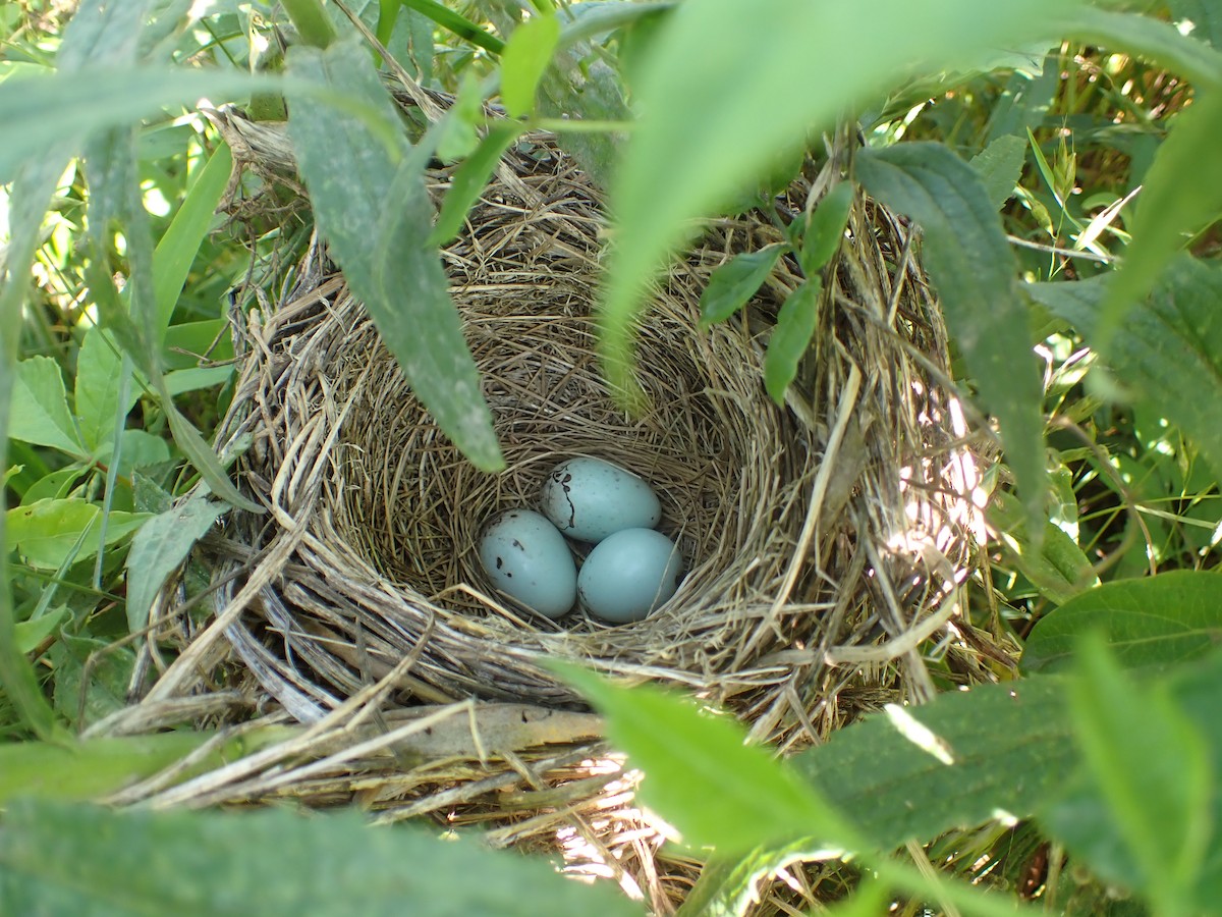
Operator: Would a 3.6 inches slot accommodate the egg cluster widthwise? (yes/no)
Robot: yes
Operator: What is the maximum extent of the speckled egg seen at (598, 499)?
Robot: 0.9 inches
Operator: I'm about to grab the speckled egg seen at (598, 499). How wide is it?
Robot: 0.6 inches
